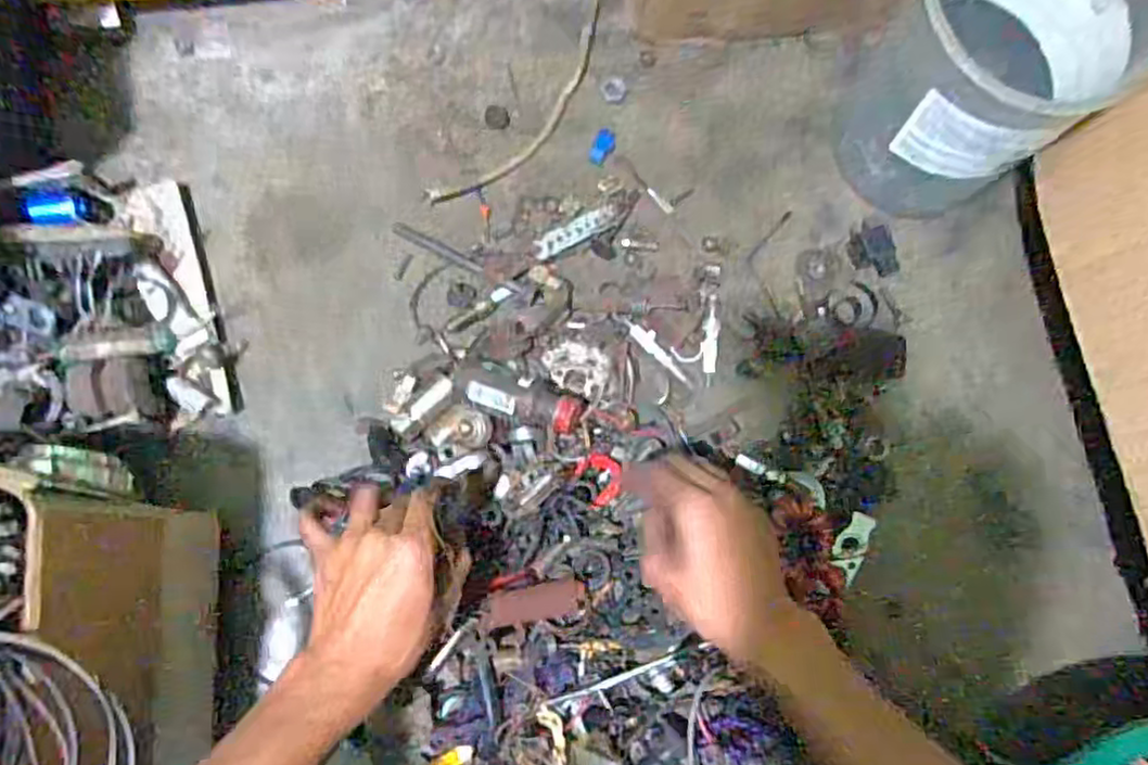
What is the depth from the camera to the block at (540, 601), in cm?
55.0
